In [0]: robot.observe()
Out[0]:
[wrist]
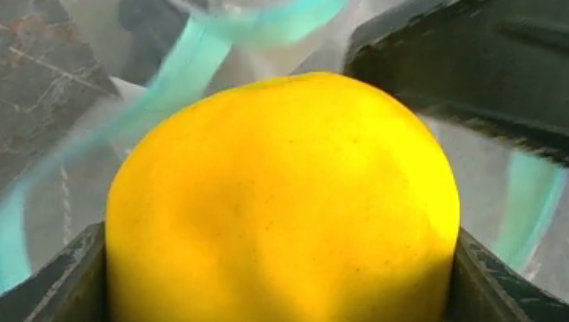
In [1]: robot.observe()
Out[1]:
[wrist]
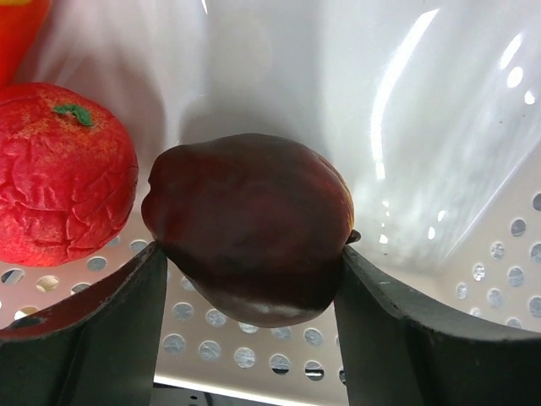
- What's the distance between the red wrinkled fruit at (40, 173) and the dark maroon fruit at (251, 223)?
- 7.0 cm
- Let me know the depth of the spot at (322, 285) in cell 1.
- 12.3 cm
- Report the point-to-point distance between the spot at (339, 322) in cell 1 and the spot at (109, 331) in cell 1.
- 7.8 cm
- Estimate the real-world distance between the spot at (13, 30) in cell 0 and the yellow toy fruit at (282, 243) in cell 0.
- 27.2 cm
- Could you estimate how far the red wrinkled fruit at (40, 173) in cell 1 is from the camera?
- 11.4 cm
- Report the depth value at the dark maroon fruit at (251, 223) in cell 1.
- 11.7 cm
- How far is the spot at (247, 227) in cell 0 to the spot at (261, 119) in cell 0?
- 1.9 cm
